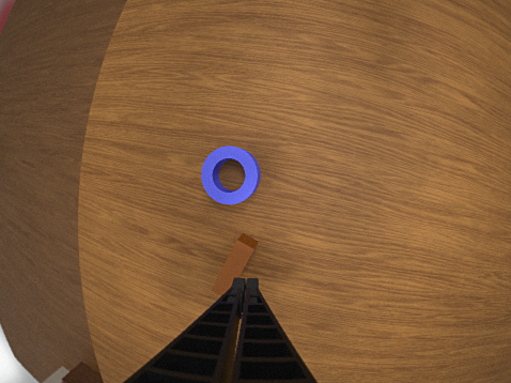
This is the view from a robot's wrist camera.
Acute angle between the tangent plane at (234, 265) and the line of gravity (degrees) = 90
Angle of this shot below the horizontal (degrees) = 79
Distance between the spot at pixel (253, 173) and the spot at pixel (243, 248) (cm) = 7.0
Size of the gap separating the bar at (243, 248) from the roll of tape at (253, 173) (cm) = 3.3
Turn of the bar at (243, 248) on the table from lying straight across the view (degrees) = 63
